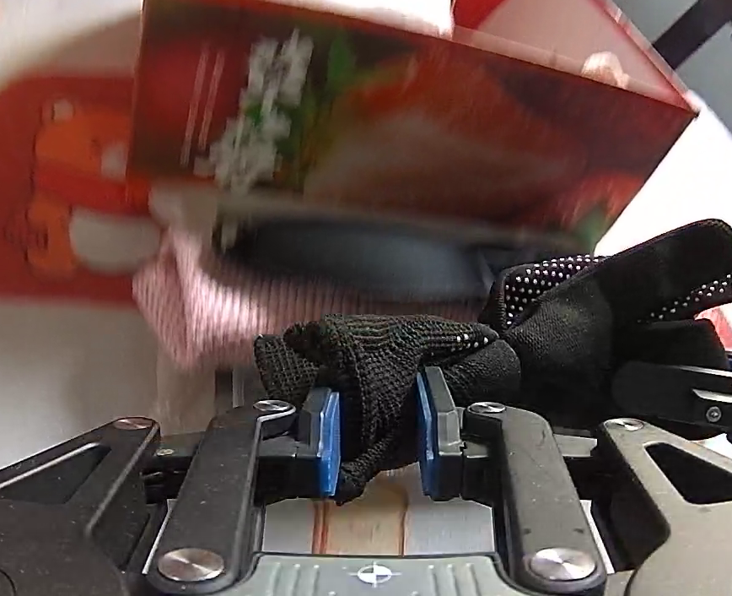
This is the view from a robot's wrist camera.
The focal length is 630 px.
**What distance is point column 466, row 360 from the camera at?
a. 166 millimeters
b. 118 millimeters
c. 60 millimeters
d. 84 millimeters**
a

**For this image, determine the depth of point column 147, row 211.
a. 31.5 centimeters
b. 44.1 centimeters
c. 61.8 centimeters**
a

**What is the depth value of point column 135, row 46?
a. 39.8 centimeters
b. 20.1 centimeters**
a

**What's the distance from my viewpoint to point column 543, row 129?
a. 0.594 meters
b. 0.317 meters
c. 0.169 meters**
b

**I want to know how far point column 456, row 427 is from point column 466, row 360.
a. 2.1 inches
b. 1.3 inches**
a

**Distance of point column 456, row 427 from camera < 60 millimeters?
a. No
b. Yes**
a

